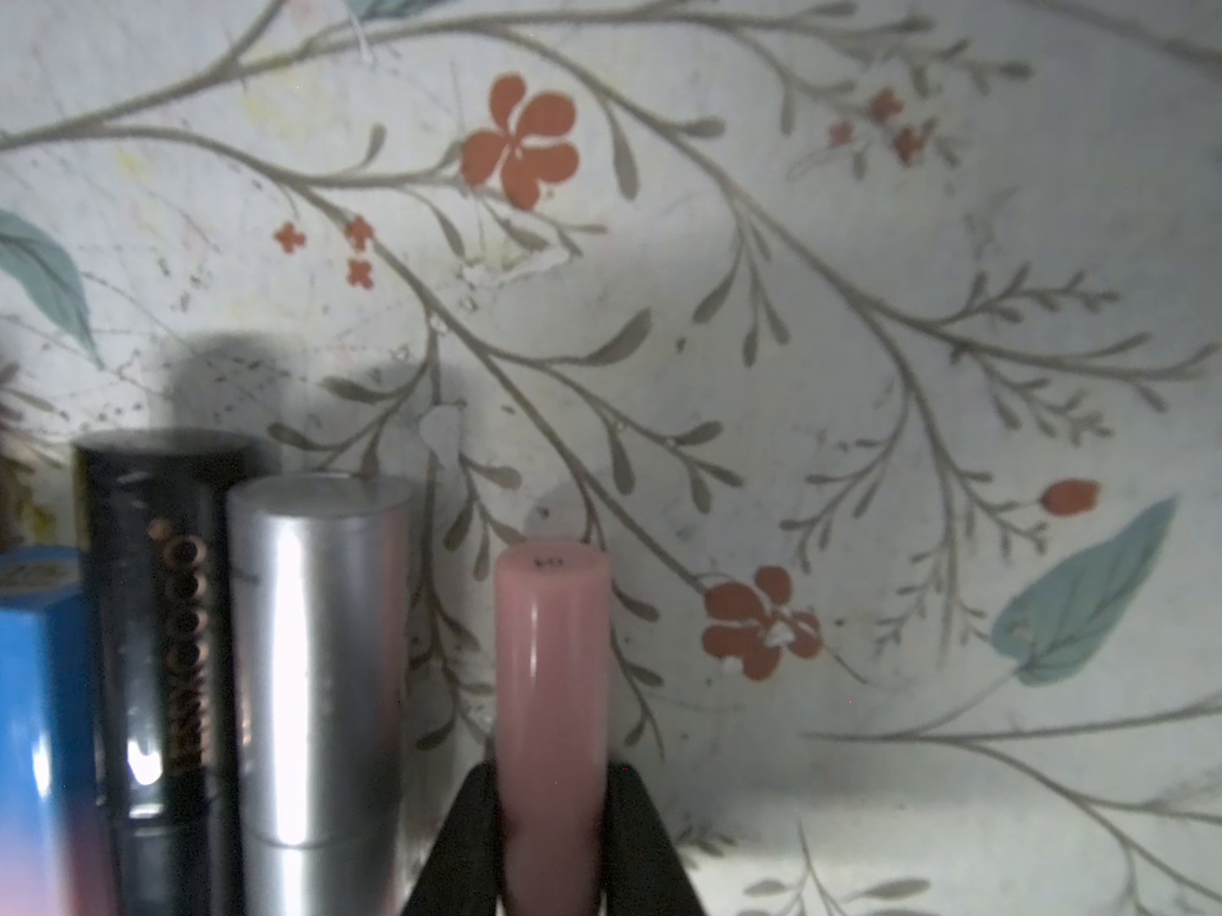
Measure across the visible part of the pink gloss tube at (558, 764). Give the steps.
Physical span ~ 1.6 cm
Opposite edges: (496, 764), (606, 764)
Span in pixels = 606 - 496 = 110 px
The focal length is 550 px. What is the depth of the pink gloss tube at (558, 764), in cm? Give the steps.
Distance from the camera = focal length * physical span / span in pixels = 550 * 1.6 / 110 = 8.0 cm
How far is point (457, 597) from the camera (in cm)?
9.0
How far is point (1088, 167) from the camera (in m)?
0.076
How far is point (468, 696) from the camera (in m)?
0.094
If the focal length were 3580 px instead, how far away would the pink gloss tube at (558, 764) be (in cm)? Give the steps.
Distance from the camera = focal length * physical span / span in pixels = 3580 * 1.6 / 110 = 52.1 cm
